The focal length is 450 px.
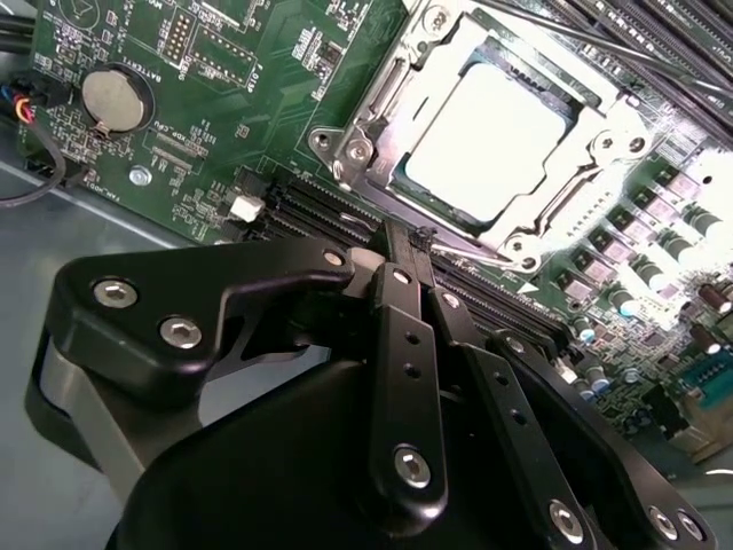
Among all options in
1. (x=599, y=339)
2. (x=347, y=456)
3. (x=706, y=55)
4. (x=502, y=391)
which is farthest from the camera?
(x=599, y=339)

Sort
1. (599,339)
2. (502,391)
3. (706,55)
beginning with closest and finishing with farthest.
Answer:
(502,391)
(706,55)
(599,339)

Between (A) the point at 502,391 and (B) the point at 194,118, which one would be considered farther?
(B) the point at 194,118

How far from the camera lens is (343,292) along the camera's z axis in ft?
0.356

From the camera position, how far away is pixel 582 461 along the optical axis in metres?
0.093

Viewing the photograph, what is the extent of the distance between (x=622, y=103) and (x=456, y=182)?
2.31 inches

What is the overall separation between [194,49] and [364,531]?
0.483 ft

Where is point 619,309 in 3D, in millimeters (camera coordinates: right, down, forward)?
(104, 15, 184)

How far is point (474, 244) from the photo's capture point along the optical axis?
6.92 inches

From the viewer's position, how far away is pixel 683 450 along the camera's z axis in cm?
20.4

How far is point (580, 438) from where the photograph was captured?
9.5 centimetres

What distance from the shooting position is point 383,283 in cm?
11.1

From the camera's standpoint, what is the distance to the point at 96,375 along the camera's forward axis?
69 millimetres

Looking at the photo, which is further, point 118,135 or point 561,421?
point 118,135

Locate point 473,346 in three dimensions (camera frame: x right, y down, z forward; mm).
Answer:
(25, 17, 103)

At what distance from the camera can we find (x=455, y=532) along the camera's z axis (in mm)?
65

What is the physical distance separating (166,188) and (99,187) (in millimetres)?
26

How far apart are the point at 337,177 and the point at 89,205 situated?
9.4 cm

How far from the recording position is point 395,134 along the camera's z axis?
5.89 inches

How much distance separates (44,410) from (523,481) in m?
0.080

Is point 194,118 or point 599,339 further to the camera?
point 599,339

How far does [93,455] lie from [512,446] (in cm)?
6.7

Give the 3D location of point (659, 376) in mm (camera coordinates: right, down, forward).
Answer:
(140, 49, 213)
